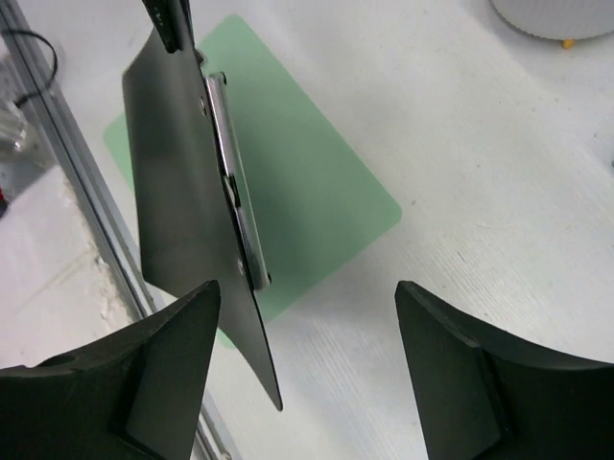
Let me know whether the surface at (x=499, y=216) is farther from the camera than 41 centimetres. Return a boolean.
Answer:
false
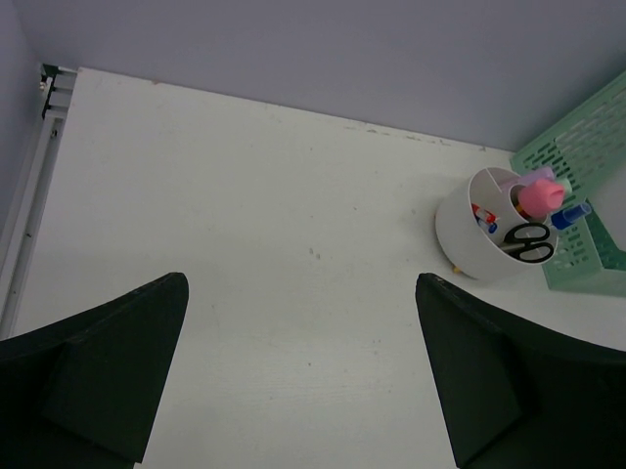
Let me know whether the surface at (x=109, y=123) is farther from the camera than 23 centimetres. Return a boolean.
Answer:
true
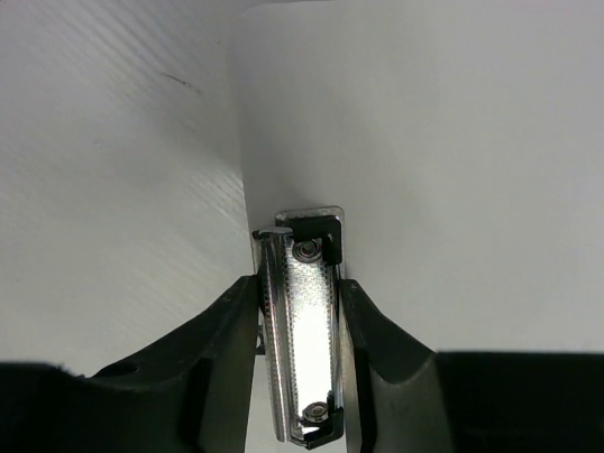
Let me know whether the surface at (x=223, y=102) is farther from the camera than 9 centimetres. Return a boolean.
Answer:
true
